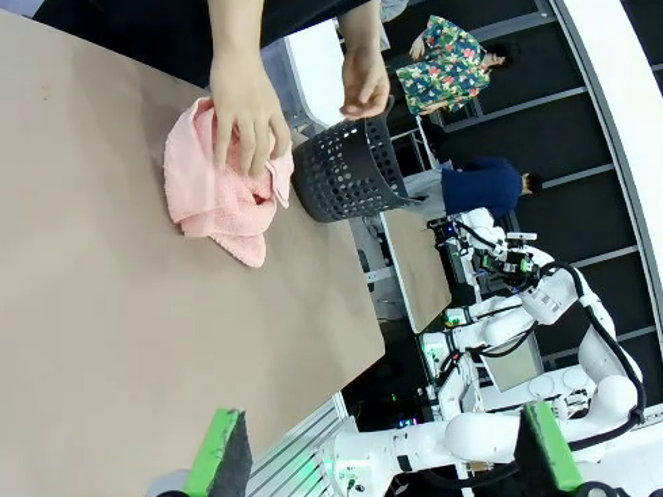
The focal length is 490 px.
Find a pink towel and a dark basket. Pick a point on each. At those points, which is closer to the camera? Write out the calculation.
Pink towel: at (220, 205), depth: about 62.7 cm
Dark basket: at (347, 171), depth: about 98.7 cm
Compare the depths: 62.7 < 98.7
Answer: pink towel
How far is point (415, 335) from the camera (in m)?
2.20
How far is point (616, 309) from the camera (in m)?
4.70
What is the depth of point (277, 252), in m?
0.88
